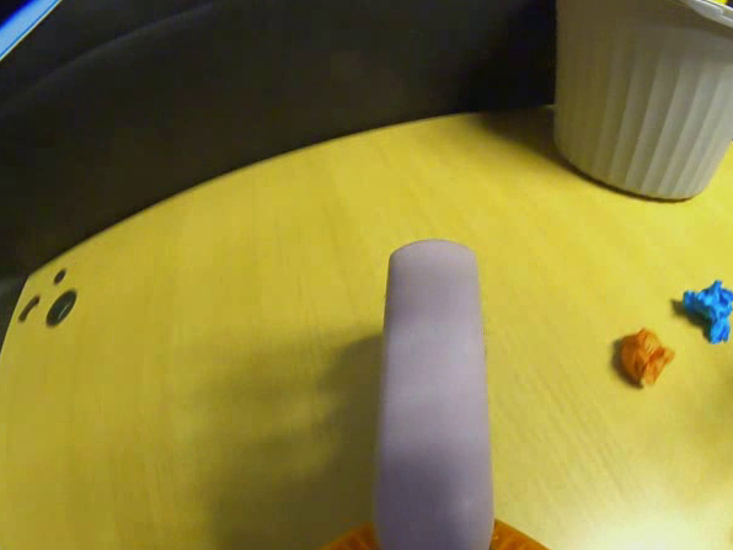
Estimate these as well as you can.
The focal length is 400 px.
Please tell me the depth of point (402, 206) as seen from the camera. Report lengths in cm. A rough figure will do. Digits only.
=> 31
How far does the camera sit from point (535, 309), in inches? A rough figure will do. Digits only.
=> 9
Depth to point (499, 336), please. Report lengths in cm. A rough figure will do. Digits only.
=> 21
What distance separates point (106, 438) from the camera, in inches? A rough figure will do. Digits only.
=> 8
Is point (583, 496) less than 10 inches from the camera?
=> yes
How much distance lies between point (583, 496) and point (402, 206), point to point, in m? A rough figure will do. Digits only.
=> 0.26
